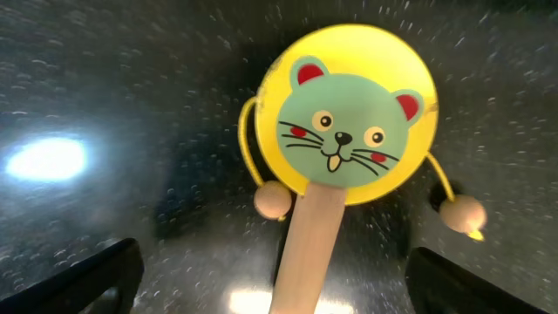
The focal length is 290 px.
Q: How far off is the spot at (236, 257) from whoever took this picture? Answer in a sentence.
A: The spot at (236, 257) sits about 10.8 centimeters away.
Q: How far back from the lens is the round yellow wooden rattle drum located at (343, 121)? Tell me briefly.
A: Roughly 8.2 centimeters from the viewpoint.
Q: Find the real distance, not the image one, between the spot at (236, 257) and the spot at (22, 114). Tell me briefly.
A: About 8.8 centimeters apart.
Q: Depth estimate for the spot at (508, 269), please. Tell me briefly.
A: Roughly 10.6 centimeters from the viewpoint.
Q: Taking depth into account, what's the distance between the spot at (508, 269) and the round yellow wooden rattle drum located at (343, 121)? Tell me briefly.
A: approx 8.9 centimeters
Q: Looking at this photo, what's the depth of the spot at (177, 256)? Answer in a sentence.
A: Its depth is about 10.9 centimeters.
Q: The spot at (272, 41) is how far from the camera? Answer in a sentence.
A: The spot at (272, 41) sits about 8.5 centimeters away.
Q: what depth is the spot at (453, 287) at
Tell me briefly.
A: Around 7.6 centimeters.
